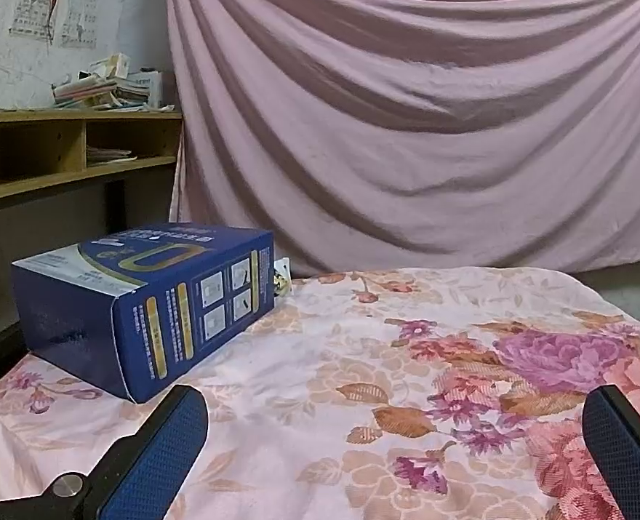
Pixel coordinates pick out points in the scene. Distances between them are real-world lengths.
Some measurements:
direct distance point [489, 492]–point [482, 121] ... 122 cm
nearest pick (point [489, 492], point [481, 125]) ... point [489, 492]
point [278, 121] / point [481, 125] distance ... 60 cm
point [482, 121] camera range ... 120 cm
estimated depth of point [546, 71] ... 112 cm
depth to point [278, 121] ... 126 cm
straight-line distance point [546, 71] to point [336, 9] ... 66 cm
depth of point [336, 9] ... 118 cm
